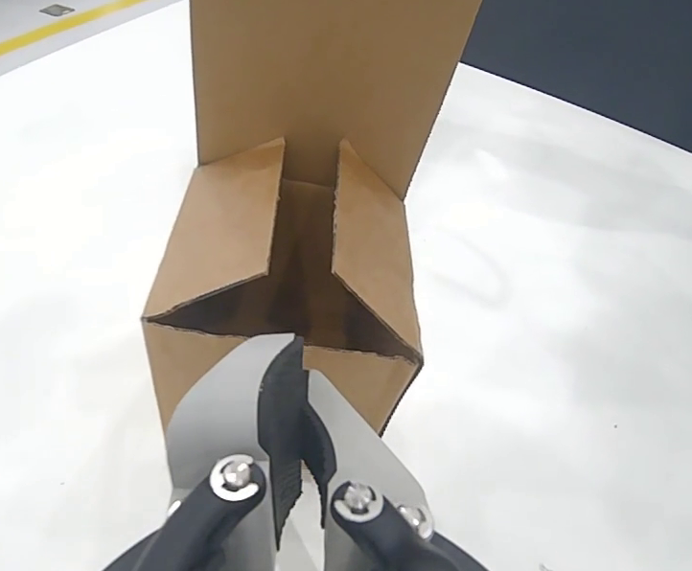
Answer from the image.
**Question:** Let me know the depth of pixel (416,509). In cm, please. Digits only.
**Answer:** 8

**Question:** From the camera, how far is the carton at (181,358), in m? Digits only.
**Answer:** 0.13

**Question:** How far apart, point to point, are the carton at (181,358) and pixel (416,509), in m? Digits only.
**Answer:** 0.08

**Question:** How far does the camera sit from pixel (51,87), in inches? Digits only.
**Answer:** 14

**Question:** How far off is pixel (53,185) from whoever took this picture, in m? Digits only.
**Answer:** 0.28

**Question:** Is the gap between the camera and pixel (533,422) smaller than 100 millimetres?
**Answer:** no

